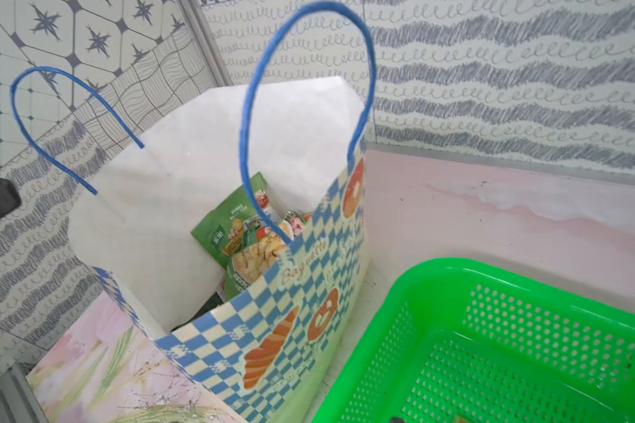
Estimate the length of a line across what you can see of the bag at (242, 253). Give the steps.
Actual span ≈ 18.6 cm
Opposite edges: (160, 348), (370, 108)
Span in pixels = √((370 − 160)² + (348 − 108)²) = 319 px
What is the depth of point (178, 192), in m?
0.401
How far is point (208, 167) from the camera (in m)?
0.408
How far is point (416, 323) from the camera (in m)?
0.371
